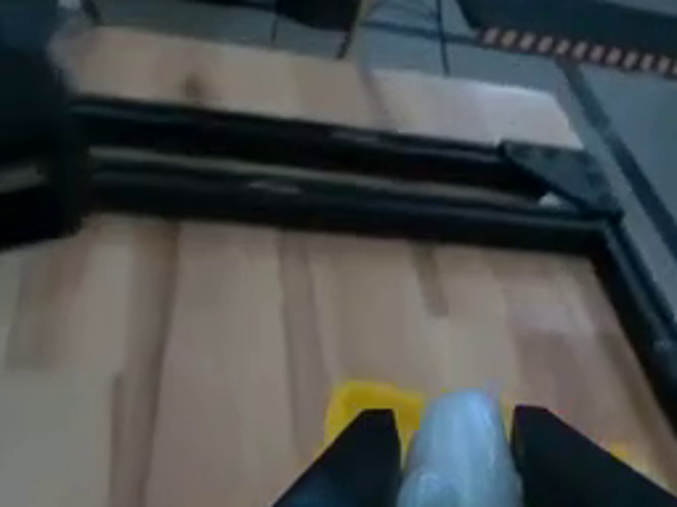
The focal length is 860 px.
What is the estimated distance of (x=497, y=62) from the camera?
2561 mm

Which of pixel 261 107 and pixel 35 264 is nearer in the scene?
pixel 35 264

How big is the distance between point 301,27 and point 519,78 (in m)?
0.660

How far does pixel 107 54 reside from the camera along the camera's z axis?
20.62 inches

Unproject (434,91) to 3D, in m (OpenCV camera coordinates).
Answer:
(0.065, -0.108, 0.584)

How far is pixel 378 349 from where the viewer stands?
0.390 meters

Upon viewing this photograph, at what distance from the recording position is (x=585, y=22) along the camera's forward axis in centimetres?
291.1

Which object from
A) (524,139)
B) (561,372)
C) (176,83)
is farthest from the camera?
(524,139)

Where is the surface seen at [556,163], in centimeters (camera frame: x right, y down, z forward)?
(12.8, -5.3, 50.6)

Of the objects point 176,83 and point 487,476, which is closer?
point 487,476

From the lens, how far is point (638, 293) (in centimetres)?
43.6

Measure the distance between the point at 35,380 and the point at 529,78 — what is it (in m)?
2.354

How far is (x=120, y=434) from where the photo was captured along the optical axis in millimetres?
326

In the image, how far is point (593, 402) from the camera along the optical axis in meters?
0.395

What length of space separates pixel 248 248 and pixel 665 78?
103.01 inches

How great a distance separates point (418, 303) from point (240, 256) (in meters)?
0.089

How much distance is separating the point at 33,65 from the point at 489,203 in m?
0.317

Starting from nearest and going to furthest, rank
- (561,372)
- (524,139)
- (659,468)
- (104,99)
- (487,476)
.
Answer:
(487,476)
(659,468)
(561,372)
(104,99)
(524,139)

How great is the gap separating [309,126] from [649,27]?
9.319 feet

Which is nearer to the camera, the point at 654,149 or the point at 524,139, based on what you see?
the point at 524,139

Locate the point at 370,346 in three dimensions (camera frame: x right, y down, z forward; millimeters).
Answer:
(15, 42, 390)

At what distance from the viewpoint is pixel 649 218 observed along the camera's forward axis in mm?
2083

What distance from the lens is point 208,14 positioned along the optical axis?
226.7cm
